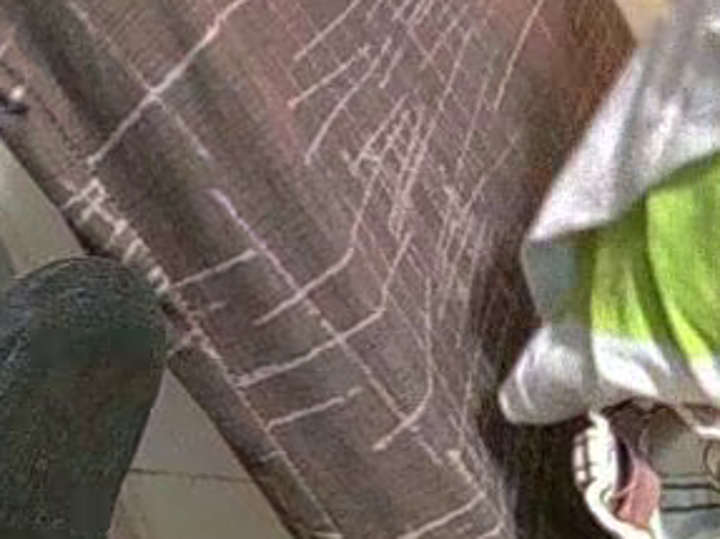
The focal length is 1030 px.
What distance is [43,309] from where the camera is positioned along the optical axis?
8.2 centimetres

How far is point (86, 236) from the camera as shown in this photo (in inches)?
10.43

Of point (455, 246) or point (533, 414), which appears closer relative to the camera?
point (533, 414)

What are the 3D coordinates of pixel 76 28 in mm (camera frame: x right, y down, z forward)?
(-69, -59, 245)

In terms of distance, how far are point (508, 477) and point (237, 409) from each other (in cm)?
8.1

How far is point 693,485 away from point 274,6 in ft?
0.575

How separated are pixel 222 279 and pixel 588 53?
280mm

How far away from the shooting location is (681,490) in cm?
25.5

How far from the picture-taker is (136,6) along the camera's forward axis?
0.809 feet

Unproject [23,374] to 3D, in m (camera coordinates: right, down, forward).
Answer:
(-0.024, 0.008, 0.074)

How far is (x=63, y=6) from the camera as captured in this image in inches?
9.59

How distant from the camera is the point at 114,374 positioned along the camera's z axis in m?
0.093

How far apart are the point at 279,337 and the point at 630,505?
9.8 centimetres

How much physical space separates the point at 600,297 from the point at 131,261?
121mm

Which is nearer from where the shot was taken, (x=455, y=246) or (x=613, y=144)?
(x=613, y=144)

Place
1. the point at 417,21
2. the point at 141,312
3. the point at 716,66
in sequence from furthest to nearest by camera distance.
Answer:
the point at 417,21
the point at 716,66
the point at 141,312

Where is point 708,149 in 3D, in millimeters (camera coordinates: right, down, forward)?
(82, -28, 232)

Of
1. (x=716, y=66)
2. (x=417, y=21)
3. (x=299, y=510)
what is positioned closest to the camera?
(x=716, y=66)

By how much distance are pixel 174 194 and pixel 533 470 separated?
0.136 m

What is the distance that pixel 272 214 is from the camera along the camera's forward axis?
10.26 inches

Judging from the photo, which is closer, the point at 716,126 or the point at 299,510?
the point at 716,126

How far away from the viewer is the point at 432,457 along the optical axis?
27.8 cm

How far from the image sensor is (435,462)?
278 millimetres
